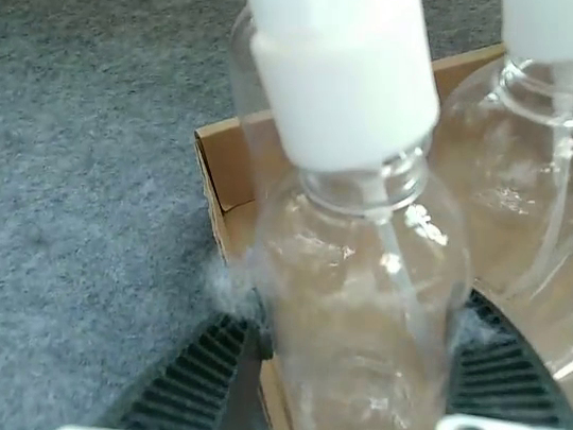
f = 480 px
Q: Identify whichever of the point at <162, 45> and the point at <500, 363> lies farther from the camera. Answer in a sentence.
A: The point at <162, 45>, it's more distant.
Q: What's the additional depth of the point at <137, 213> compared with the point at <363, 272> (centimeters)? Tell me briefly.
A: 11.7 centimeters behind.
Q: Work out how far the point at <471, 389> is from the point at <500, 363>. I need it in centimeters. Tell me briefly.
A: Roughly 0.8 centimeters.
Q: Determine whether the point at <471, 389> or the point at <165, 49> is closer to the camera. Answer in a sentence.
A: I'd say the point at <471, 389>.
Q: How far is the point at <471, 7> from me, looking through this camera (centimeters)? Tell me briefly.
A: Approximately 28.7 centimeters.
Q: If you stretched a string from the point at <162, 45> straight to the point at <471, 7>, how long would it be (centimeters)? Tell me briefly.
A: Looks like 18.5 centimeters.
